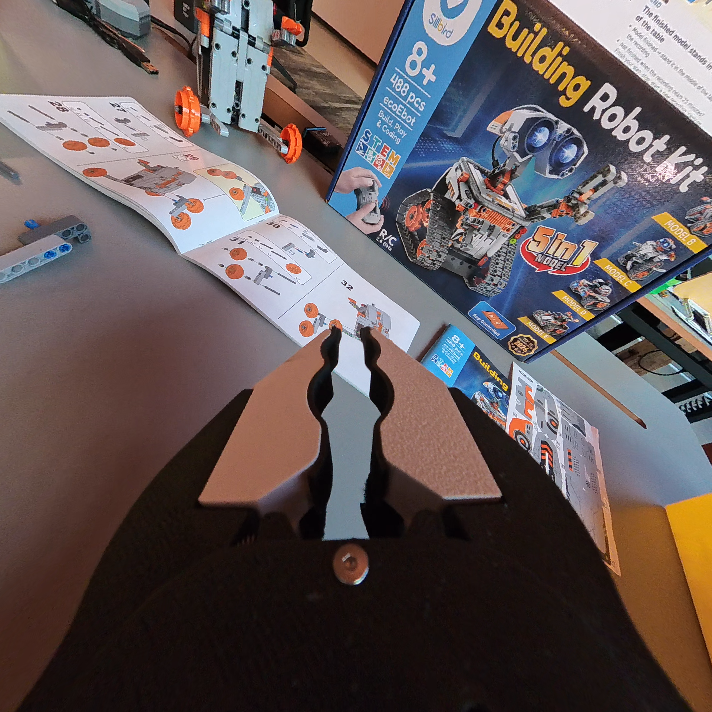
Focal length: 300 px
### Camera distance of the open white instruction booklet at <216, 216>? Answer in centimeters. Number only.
24.3

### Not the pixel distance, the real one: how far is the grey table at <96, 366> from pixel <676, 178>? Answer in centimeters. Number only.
41.2

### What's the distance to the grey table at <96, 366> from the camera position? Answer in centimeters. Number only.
15.4

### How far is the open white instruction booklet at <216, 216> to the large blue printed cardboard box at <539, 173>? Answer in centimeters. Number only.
28.0

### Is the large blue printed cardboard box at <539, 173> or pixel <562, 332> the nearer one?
large blue printed cardboard box at <539, 173>

